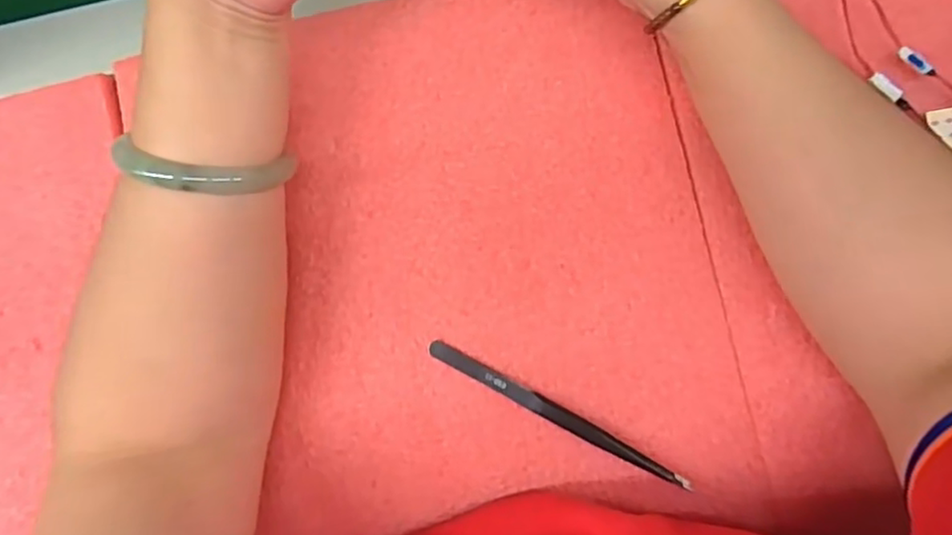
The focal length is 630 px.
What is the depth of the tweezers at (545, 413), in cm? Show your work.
Edges: (430, 344), (690, 488)
True size across the view ~ 13.9 cm
Size in the image = sqrt((690 - 430)**2 + (488 - 344)**2) = 297 px
Depth = focal length * true size / size in the image = 630 * 13.9 / 297 = 29.5 cm
